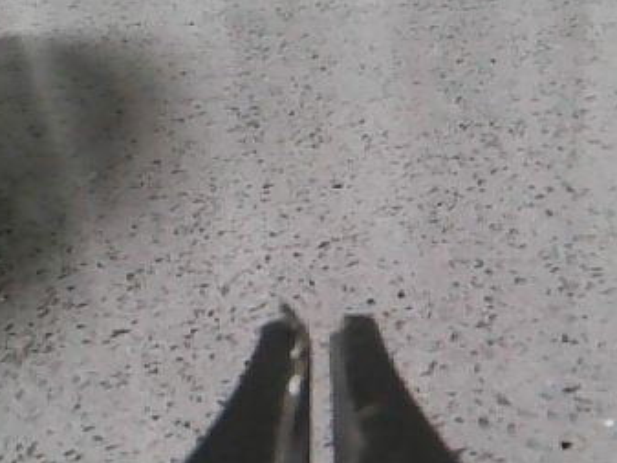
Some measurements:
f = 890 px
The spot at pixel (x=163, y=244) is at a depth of 0.24 metres.
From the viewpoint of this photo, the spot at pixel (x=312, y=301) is 0.22 metres away.
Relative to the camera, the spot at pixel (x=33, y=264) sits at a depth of 0.24 metres.
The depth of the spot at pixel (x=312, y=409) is 0.09 metres.
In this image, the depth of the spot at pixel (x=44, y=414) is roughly 0.20 metres.
